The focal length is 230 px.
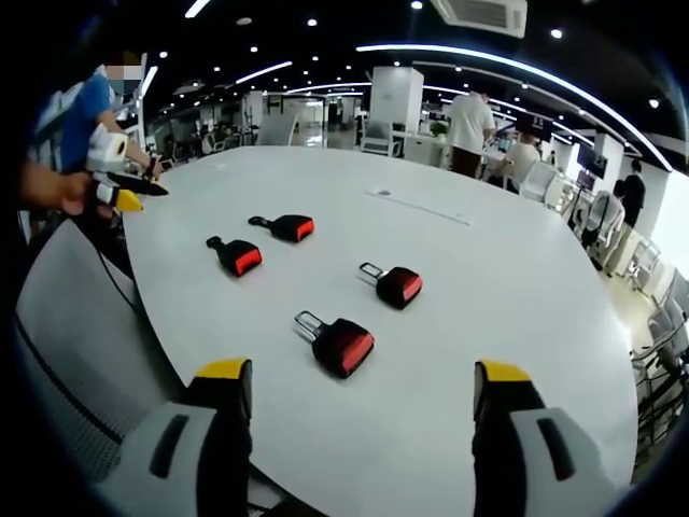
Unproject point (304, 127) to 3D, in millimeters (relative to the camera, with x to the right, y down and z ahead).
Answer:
(-1372, -3764, 5391)

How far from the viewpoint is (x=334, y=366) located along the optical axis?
0.637 ft

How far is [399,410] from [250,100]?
7415mm

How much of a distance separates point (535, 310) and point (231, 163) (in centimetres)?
135.1

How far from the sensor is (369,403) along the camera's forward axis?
0.584 feet

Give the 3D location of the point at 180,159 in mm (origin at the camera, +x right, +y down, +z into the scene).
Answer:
(-4465, -2673, 4134)

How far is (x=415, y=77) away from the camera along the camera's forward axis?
4.078 metres

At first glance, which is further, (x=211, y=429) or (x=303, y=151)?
(x=303, y=151)

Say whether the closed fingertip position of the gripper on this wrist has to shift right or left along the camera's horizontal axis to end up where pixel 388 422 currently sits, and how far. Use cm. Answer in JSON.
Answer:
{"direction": "right", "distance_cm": 2.6}

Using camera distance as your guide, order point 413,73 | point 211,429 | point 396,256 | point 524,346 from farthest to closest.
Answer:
point 413,73 > point 396,256 > point 524,346 > point 211,429

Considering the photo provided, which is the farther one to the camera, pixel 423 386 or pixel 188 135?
pixel 188 135

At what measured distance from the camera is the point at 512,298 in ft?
0.950

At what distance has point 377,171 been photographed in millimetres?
811

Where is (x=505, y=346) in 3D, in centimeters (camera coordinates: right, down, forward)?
(18.7, 10.2, 22.3)

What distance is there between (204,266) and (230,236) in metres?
0.097

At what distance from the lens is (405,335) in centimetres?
24.2

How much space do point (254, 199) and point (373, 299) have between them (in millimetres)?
448

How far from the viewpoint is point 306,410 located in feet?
0.553

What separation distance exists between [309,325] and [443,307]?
0.169 m

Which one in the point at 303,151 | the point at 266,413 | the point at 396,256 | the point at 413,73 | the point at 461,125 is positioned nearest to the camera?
the point at 266,413

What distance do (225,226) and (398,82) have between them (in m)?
5.892

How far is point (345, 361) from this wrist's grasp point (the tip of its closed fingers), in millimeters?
70

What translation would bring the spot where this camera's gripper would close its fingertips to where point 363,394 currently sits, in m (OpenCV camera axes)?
(0.005, 0.059, 0.059)

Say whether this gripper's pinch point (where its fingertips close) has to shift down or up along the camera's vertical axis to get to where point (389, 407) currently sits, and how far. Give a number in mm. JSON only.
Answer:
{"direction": "down", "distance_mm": 68}

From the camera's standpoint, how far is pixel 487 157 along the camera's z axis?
230.1cm

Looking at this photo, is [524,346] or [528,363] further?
[524,346]

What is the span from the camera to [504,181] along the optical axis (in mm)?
2063
